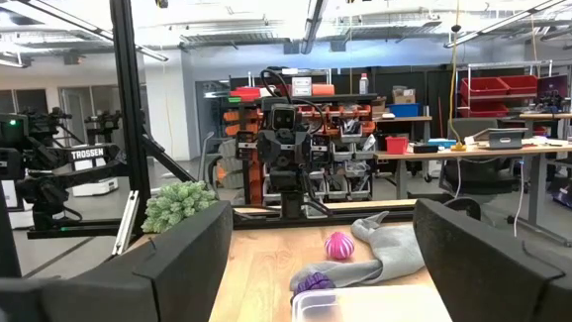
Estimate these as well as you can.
Input: If you stretched a string from point (205, 40) straight to point (26, 26), how long would it be?
a. 2.3 m
b. 0.7 m
c. 0.4 m
d. 1.2 m
Output: a
Input: If you stretched a string from point (181, 257) straight to point (213, 80), how long would it be?
a. 5.5 m
b. 2.7 m
c. 7.8 m
d. 3.8 m
Output: a
Input: If you stretched a string from point (555, 296) straight to point (151, 212), how long would it be?
a. 0.4 m
b. 1.0 m
c. 0.6 m
d. 0.3 m
Output: c
Input: How far from the camera would you say point (205, 40) is?
a. 9.6 m
b. 5.0 m
Output: b
Input: How much farther than point (555, 296) is point (213, 80) from the camera?
a. 5.2 m
b. 8.6 m
Output: a
